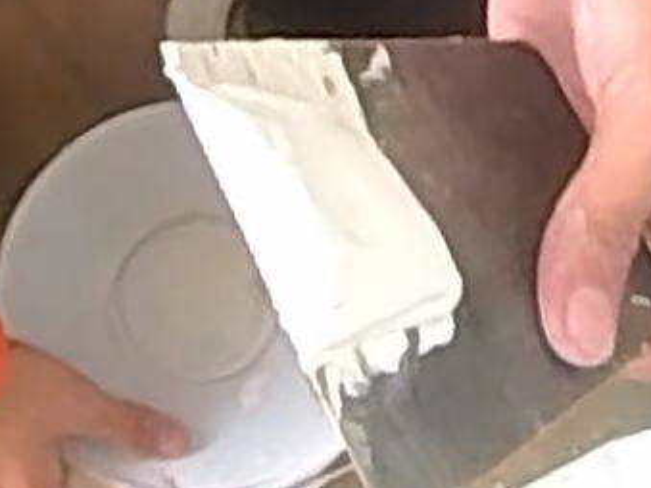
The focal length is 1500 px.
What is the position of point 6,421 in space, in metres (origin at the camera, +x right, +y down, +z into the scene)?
(-0.119, 0.066, 0.557)

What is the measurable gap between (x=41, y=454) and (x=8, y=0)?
1.284 ft

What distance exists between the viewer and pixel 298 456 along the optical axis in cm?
62.7

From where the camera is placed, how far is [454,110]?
0.343m

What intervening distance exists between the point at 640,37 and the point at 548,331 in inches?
2.58

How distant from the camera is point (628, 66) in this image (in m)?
0.315

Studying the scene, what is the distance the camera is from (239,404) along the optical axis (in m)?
0.626

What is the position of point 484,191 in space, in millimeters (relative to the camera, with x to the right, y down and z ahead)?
(35, -12, 336)

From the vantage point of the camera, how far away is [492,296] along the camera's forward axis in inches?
12.84

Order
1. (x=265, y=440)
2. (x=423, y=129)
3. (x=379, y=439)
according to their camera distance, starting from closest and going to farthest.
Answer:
(x=379, y=439)
(x=423, y=129)
(x=265, y=440)

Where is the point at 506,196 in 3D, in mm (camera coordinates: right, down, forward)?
(40, -11, 338)

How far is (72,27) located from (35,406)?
38.1 centimetres

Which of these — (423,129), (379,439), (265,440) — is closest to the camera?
(379,439)

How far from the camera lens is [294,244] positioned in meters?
0.302

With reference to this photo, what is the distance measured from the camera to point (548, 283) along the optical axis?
328 mm

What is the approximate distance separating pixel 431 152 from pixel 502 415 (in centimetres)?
6.0

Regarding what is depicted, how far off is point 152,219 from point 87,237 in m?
0.030

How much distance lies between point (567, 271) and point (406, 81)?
0.185ft

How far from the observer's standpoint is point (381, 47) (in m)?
0.340

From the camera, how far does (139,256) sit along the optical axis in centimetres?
64.5

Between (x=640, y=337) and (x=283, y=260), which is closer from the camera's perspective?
(x=283, y=260)

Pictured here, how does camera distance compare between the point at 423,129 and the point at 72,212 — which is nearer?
the point at 423,129

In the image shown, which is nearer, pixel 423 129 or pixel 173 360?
pixel 423 129
